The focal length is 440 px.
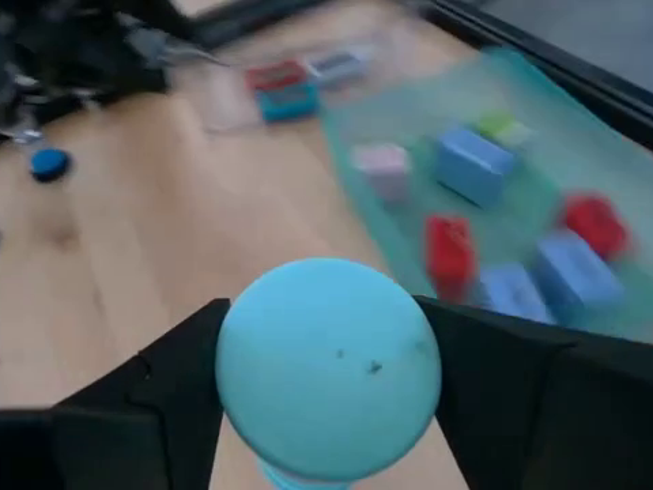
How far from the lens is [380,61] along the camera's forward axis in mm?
526

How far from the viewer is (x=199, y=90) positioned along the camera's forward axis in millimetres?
524

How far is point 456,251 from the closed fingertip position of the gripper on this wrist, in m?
0.21

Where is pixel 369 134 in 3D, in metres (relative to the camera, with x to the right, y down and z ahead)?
(0.039, -0.104, 0.421)

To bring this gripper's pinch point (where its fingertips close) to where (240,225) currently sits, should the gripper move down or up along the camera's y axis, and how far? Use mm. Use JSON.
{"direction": "up", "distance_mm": 36}

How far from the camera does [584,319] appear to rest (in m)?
0.29

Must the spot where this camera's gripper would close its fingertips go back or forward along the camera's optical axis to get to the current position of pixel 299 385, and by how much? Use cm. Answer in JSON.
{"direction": "back", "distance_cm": 2.8}

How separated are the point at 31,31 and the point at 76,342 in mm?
229

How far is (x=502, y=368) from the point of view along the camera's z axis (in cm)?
7.0

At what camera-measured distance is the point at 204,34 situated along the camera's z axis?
56.3cm

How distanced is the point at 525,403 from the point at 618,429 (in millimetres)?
15

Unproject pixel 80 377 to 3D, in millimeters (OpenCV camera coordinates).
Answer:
(-189, 102, 322)

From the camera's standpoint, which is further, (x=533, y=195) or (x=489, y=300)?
(x=533, y=195)

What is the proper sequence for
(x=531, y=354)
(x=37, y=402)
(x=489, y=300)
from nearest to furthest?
1. (x=531, y=354)
2. (x=489, y=300)
3. (x=37, y=402)

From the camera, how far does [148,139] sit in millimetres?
479

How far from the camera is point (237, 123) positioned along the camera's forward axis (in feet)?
1.58

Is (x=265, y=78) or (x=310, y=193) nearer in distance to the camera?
(x=310, y=193)

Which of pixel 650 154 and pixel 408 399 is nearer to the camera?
pixel 408 399

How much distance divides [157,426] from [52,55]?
11.41 inches

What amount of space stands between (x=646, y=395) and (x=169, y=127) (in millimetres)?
512

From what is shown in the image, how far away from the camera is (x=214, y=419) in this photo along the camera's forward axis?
3.31 inches

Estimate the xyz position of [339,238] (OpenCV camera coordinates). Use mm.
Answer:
(10, -5, 385)

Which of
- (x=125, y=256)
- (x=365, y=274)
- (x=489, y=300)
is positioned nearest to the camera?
(x=365, y=274)

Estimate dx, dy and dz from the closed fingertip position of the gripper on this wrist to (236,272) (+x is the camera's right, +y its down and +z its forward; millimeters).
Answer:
(-77, 5, 260)

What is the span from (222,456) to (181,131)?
0.34 metres

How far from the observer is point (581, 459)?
5.6 cm

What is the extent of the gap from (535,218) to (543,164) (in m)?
0.06
